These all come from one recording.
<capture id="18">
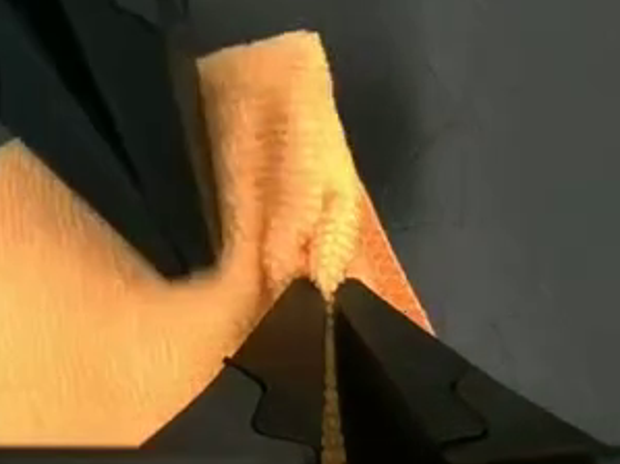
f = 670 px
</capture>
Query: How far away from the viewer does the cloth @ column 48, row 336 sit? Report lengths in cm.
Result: Close to 12.5 cm.
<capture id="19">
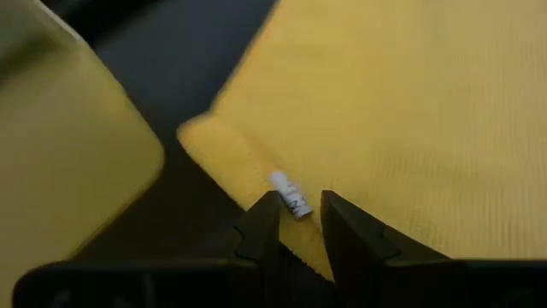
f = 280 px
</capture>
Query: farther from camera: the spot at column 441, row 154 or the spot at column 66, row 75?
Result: The spot at column 441, row 154 is the more distant one.
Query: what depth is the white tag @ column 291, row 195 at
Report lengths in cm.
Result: Somewhere near 11.8 cm.
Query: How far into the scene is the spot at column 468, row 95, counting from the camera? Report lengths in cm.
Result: I'd say 12.7 cm.
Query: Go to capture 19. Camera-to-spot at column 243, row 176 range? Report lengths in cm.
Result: 13.0 cm.
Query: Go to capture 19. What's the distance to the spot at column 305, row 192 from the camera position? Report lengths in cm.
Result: I'd say 12.1 cm.
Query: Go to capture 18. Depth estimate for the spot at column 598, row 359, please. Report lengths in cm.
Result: Close to 13.5 cm.
